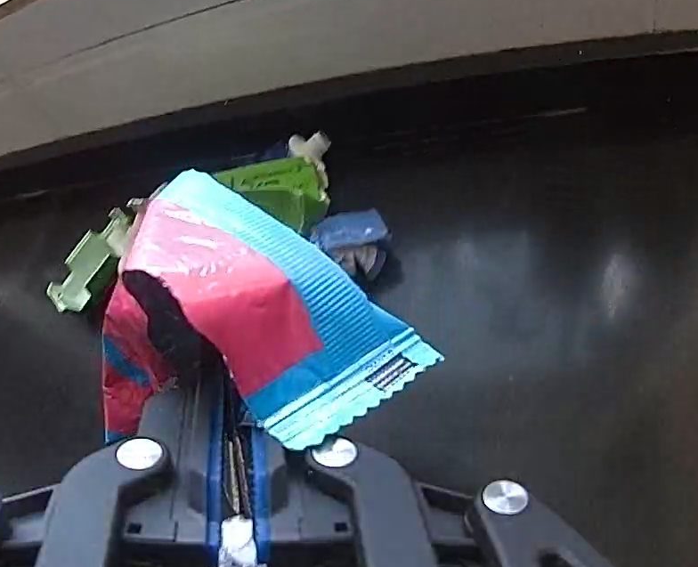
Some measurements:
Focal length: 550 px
Along the viewing direction, how far away is the spot at pixel x=665, y=336?

approximately 24.2 centimeters

Length of the straight line joining the spot at pixel x=596, y=56 and the spot at pixel x=191, y=82?

approximately 26.3 centimeters

Find which of the spot at pixel x=483, y=12 and the spot at pixel x=301, y=513 lies farther from the camera.

the spot at pixel x=483, y=12

